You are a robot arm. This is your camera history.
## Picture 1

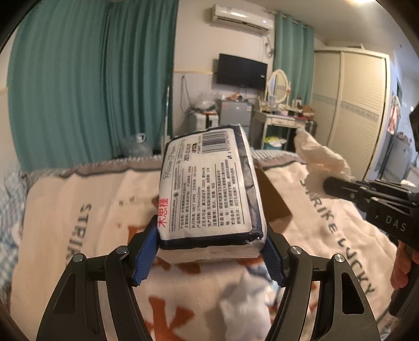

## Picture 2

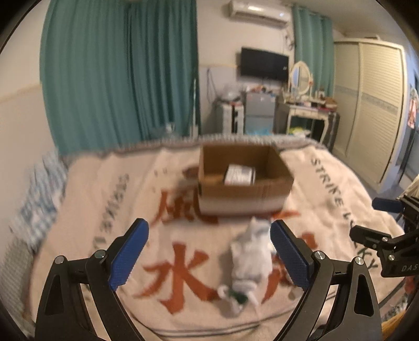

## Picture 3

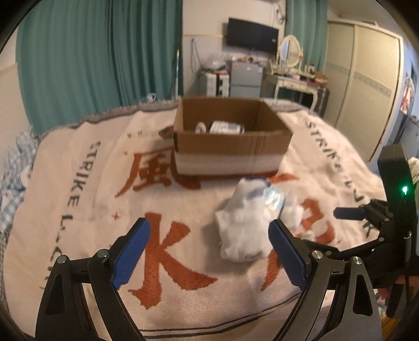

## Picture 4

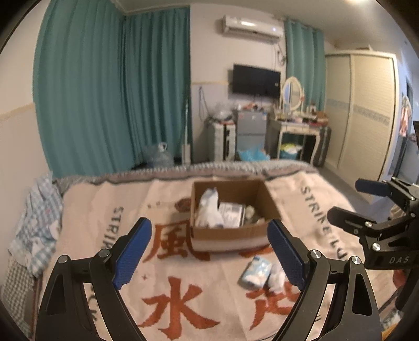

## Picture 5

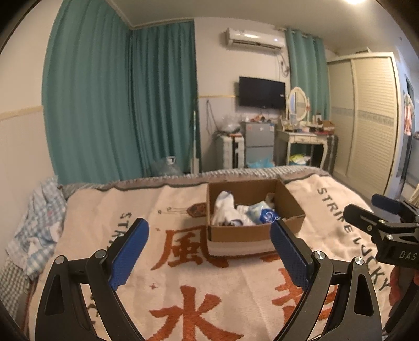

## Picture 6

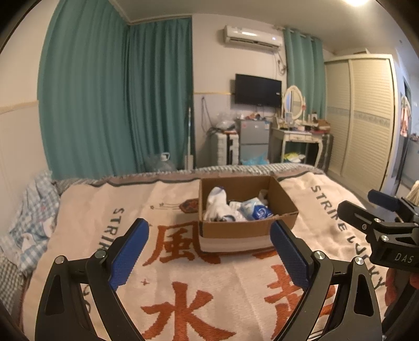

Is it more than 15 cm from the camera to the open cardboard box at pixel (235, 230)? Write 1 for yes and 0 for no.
1
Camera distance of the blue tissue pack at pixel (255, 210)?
about 37.7 cm
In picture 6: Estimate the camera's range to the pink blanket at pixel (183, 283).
about 27.8 cm
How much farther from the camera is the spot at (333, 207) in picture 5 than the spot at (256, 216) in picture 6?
5.5 cm
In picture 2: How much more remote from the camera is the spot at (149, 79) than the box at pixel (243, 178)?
about 140.6 cm
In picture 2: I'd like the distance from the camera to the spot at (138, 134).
about 212.6 cm
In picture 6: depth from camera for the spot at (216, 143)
about 191.1 cm
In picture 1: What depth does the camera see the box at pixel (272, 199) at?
about 33.8 cm
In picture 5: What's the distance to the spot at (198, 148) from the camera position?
about 226.5 cm
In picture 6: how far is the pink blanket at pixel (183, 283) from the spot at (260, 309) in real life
about 16.3 cm
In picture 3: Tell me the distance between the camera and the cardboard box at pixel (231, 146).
about 26.2 cm
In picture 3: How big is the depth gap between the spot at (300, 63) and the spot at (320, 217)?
about 146.2 cm
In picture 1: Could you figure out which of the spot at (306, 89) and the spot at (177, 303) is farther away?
the spot at (306, 89)
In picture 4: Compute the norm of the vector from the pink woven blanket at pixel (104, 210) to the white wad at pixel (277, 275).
about 58.6 cm
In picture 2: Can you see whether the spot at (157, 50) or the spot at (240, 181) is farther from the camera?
the spot at (157, 50)
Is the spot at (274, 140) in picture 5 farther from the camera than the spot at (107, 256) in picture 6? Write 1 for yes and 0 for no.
1
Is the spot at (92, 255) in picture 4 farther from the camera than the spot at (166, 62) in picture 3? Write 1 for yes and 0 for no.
0
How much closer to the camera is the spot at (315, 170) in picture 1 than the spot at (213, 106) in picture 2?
196.1 cm
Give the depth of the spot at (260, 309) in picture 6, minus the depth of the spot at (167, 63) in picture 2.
-153.0 cm
